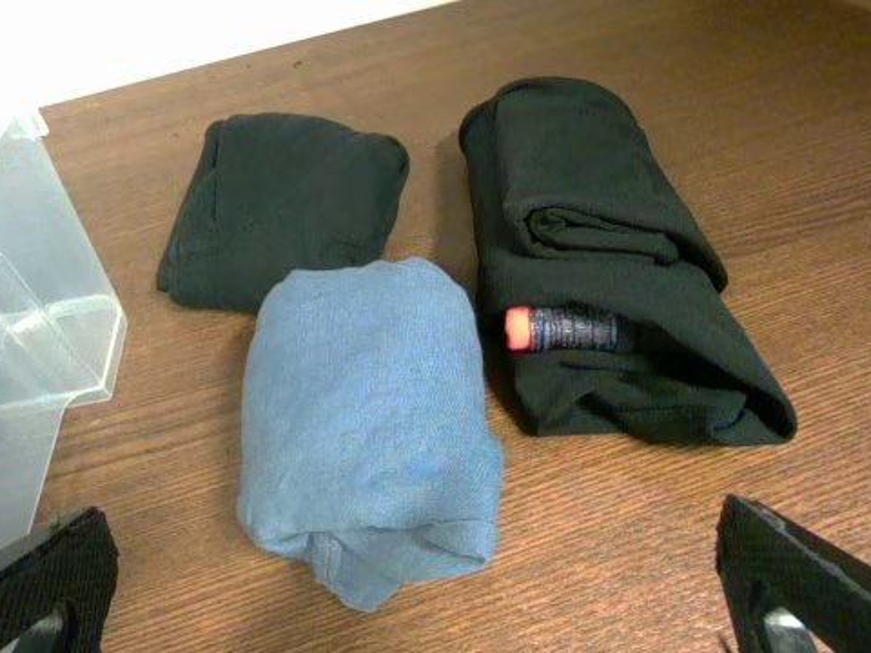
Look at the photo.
Question: Is the black cloth near <298, 180> supposed to come closer to the camera or go farther from the camera to get to the light blue cloth near <371, 477>?
Answer: closer

Question: Does the black cloth near <298, 180> measure more than 0.15 meters in width? Reply YES or NO.
Answer: NO

Question: Up or down in the image: which way must the black cloth near <298, 180> move to reach the light blue cloth near <371, 477>?
Answer: down

